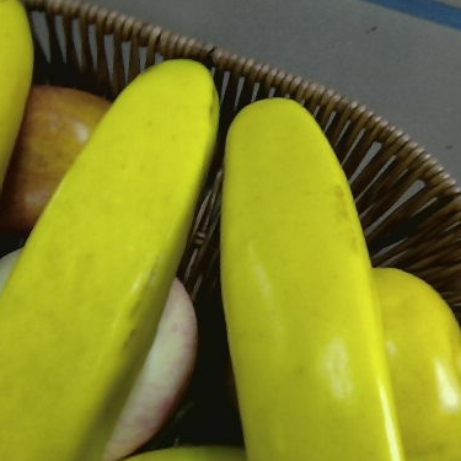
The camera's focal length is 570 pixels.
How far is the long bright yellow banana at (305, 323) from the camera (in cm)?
13.8
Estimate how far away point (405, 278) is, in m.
0.20
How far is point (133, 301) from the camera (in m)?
0.14
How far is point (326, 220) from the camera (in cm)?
13.9
